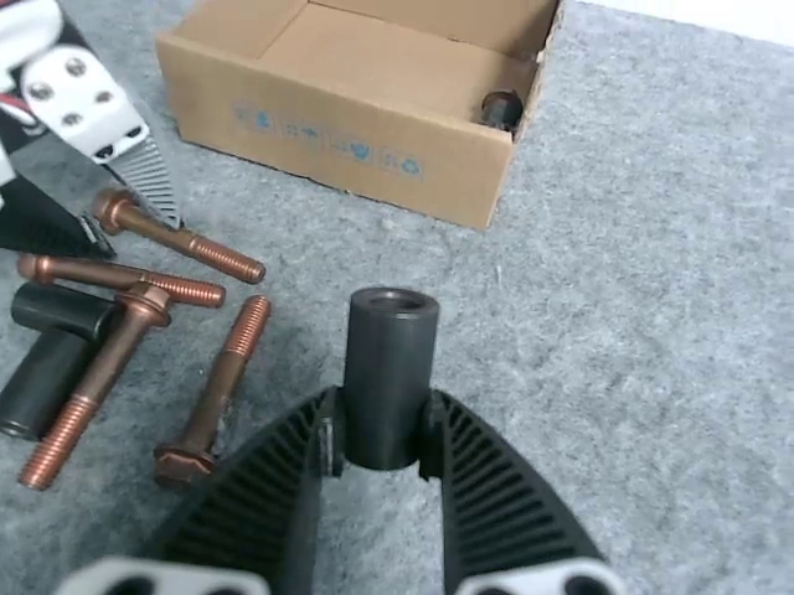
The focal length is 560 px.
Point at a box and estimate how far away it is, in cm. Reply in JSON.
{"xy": [336, 149], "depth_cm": 23.5}
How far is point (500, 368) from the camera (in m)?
0.208
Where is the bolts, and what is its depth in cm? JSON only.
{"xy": [217, 391], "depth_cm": 18.6}
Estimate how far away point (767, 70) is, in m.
0.351
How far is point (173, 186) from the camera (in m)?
0.204
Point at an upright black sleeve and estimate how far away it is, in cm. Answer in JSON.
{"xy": [387, 360], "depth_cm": 11.8}
